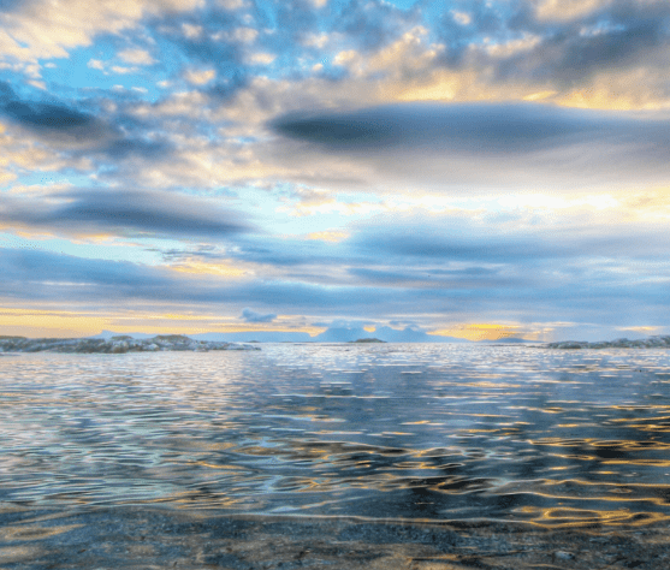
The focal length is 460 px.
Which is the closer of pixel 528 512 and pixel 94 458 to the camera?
pixel 528 512

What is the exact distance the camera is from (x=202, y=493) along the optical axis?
710 centimetres

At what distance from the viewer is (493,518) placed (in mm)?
5754

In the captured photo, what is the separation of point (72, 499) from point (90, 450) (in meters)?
3.71

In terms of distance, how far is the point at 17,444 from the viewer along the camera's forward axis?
10.8 metres

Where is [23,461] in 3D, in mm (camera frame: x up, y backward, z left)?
(-3460, -9247, 6074)

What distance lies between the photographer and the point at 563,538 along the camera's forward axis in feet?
16.7

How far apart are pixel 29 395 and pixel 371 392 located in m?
15.5

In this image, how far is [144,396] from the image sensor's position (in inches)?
829

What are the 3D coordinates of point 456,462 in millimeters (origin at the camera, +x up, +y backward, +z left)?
(-3368, -8709, -2306)

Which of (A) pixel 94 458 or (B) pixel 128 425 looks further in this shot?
(B) pixel 128 425

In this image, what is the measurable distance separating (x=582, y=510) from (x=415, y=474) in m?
2.72

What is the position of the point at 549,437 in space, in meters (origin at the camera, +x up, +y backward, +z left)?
(-3.63, -10.87, -5.09)

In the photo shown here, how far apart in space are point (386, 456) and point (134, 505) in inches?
188

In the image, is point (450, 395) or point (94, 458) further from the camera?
point (450, 395)

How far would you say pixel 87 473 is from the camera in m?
8.38

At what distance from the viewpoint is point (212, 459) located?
30.4ft

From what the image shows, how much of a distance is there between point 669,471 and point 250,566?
7306 millimetres

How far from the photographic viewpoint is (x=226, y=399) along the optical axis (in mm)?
19445

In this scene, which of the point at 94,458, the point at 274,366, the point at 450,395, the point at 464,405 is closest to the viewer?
the point at 94,458

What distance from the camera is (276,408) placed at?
663 inches

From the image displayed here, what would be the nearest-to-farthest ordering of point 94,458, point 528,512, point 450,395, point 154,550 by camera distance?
point 154,550, point 528,512, point 94,458, point 450,395

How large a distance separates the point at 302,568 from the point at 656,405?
53.3 feet
